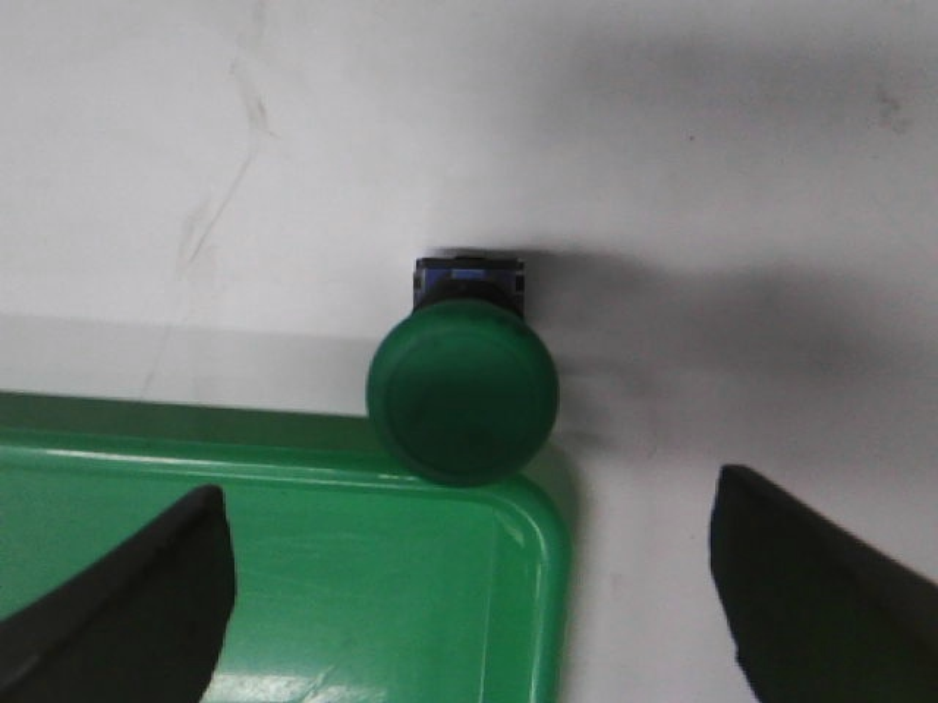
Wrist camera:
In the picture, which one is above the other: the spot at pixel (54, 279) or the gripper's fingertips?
The spot at pixel (54, 279)

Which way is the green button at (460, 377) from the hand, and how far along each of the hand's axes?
Left 0 centimetres, up 1 centimetre and forward 3 centimetres

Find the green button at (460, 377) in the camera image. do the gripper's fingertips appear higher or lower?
Lower

